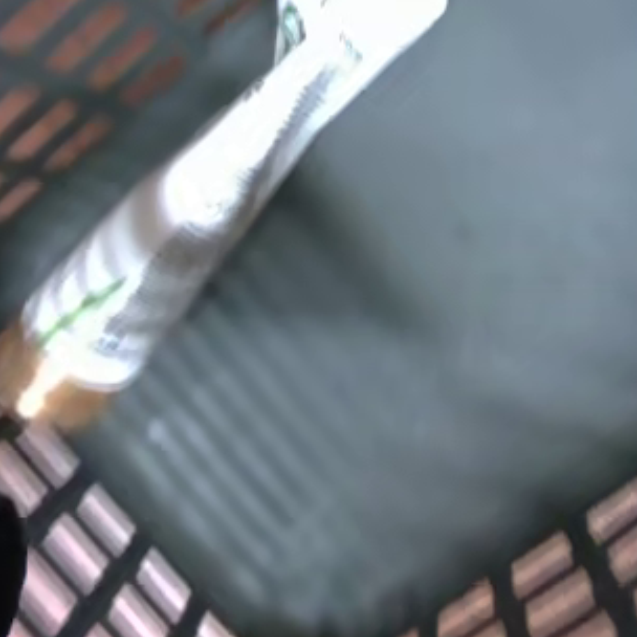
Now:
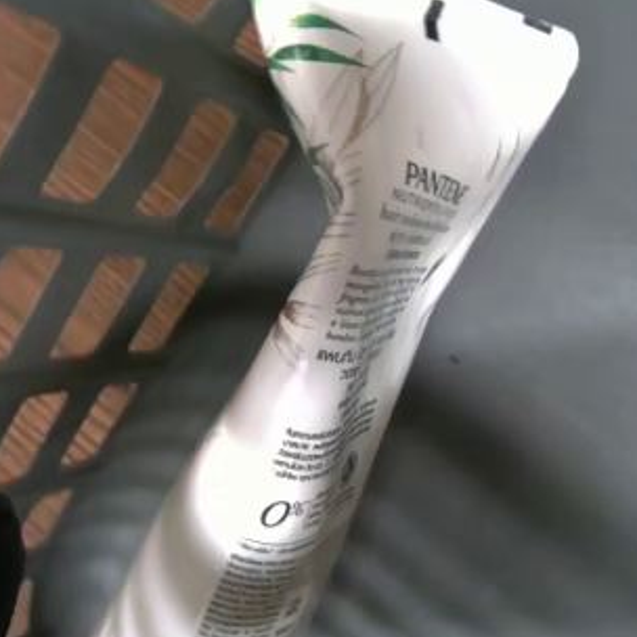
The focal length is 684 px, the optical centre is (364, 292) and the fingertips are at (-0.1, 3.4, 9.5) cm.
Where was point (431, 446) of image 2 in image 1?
[293, 220]
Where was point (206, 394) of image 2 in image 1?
[150, 149]
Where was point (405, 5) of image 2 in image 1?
out of view
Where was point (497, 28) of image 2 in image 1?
out of view
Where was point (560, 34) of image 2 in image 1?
out of view
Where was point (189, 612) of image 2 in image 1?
[144, 249]
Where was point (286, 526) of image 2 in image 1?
[215, 220]
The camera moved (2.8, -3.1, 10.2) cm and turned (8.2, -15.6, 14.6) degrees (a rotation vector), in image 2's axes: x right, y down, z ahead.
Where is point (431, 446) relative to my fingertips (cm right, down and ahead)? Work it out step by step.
In image 1: (293, 220)
Lens distortion: small
With the camera's turn undone = (293, 220) rotated by (-8.2, 15.6, -14.6) degrees = (475, 314)
Shift in y = 314 − 446 = -132 px
Pixels from centre = 314 − 292 = 22 px
Depth = (focal length × move down − pixels from centre × move ahead) / shift = (684 × (-3.1) − 22 × 10.2) / (-132) = (-2120.4 − 224.4) / (-132) = -2344.8 / (-132) = 17.8 cm
Right of the camera = (x − centre x) × depth / focal length = (431 − 364) × 17.8 / 684 = 1.7 cm
Down from the camera = (y − centre y) × depth / focal length = (446 − 292) × 17.8 / 684 = 4.0 cm
From the fingertips = (right, down, depth) − fingertips = (1.7, 4.0, 17.8) − (-0.1, 3.4, 9.5) = (1.8, 0.6, 8.3) cm
Would the fingertips close on that exact spot? no
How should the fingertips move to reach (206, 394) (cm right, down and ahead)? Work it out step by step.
In image 1: (150, 149)
Lens distortion: small
With the camera's turn undone = (150, 149) rotated by (-8.2, 15.6, -14.6) degrees = (328, 285)
Shift in x = 328 − 206 = 122 px
Pixels from centre = 328 − 364 = -36 px
Depth = (focal length × move right − pixels from centre × move ahead) / shift = (684 × 2.8 − (-36) × 10.2) / 122 = (1915.2 − (-367.2)) / 122 = 2282.4 / 122 = 18.7 cm
Right of the camera = (x − centre x) × depth / focal length = (206 − 364) × 18.7 / 684 = -4.3 cm
Down from the camera = (y − centre y) × depth / focal length = (394 − 292) × 18.7 / 684 = 2.8 cm
From the fingertips = (right, down, depth) − fingertips = (-4.3, 2.8, 18.7) − (-0.1, 3.4, 9.5) = (-4.2, -0.6, 9.2) cm
Would the fingertips close on that exact spot? no
